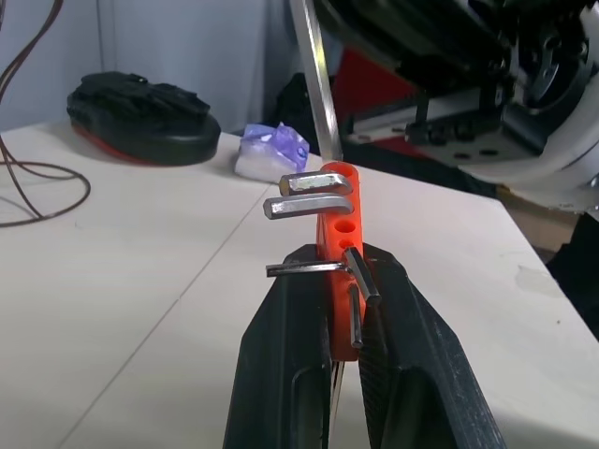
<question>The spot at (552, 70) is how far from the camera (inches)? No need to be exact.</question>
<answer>5</answer>
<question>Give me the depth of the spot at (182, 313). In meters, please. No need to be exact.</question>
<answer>0.28</answer>
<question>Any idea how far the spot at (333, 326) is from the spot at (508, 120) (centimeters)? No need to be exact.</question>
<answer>9</answer>
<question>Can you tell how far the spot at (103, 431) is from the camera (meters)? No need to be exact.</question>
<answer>0.20</answer>
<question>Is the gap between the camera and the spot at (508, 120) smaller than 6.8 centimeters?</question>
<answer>No.</answer>
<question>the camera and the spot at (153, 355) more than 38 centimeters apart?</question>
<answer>No.</answer>
